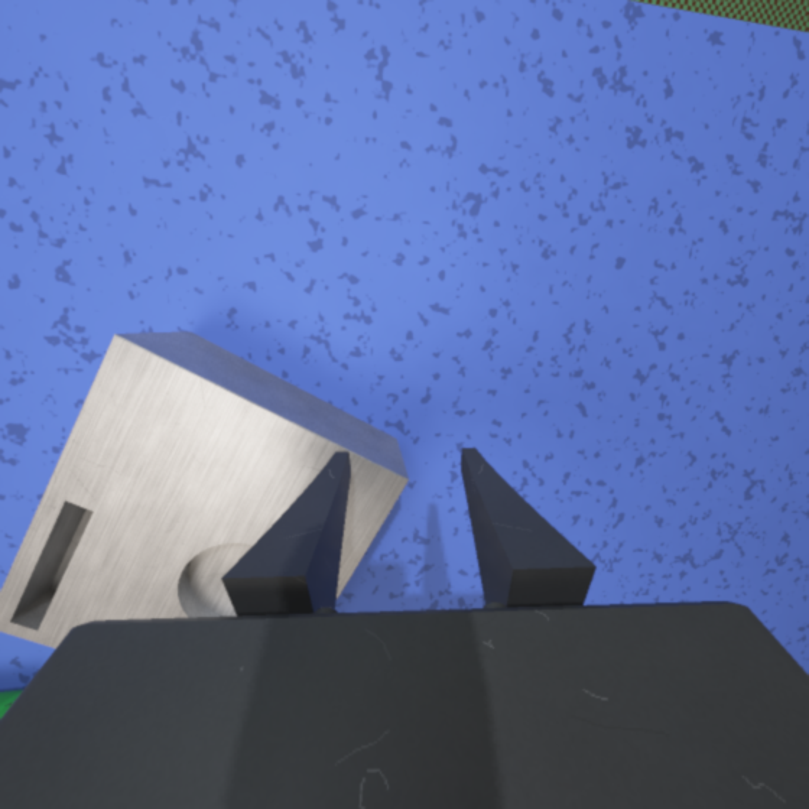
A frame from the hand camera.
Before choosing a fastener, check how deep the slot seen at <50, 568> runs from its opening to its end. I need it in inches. 0.8
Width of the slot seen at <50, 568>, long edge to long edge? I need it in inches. 0.5
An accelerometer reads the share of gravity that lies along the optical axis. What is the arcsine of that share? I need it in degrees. 76
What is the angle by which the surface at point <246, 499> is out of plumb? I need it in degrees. 90
